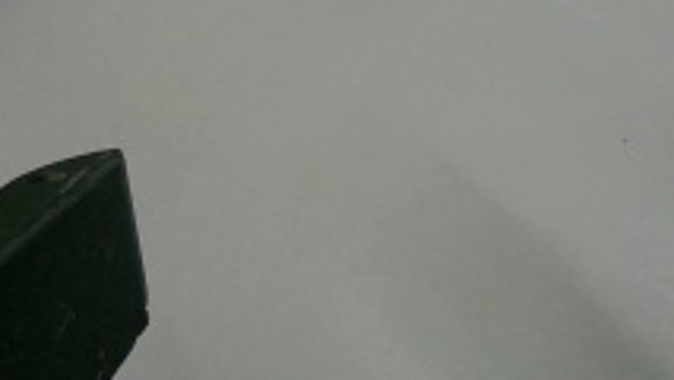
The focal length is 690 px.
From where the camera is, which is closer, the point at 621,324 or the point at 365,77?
the point at 621,324

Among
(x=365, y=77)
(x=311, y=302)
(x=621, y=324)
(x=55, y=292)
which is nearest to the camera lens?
(x=55, y=292)

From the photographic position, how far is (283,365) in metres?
0.167

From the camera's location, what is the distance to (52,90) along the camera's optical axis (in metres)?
0.254

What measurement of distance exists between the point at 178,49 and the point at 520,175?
0.131 m

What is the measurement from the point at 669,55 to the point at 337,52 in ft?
0.323

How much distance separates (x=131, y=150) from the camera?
0.735 feet

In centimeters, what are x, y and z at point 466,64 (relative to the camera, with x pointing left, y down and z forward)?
(-3.8, -3.6, 19.7)

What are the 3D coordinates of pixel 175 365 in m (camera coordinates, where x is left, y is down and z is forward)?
(0.039, 0.044, 0.178)

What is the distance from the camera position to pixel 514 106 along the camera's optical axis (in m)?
0.184

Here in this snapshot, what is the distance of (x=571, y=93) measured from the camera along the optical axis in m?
0.179

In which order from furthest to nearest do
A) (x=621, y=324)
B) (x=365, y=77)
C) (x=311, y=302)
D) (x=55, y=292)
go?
1. (x=365, y=77)
2. (x=311, y=302)
3. (x=621, y=324)
4. (x=55, y=292)

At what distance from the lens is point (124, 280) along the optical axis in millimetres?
90

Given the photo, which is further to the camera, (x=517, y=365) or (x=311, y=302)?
(x=311, y=302)

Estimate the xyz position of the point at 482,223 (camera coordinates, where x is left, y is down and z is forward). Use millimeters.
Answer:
(-36, 8, 168)

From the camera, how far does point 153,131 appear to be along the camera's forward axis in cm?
22.5

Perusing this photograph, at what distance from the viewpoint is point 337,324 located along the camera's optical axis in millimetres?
168

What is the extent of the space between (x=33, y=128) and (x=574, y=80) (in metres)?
0.179

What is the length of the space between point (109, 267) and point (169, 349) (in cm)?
9.9

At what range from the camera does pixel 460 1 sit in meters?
0.211

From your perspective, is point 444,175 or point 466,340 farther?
point 444,175
